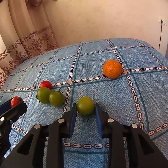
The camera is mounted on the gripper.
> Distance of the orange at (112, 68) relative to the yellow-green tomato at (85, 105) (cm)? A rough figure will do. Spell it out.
Eight centimetres.
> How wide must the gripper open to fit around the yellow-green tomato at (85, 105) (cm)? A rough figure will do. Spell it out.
Three centimetres.
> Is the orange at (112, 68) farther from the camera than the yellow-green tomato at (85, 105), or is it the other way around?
The orange.
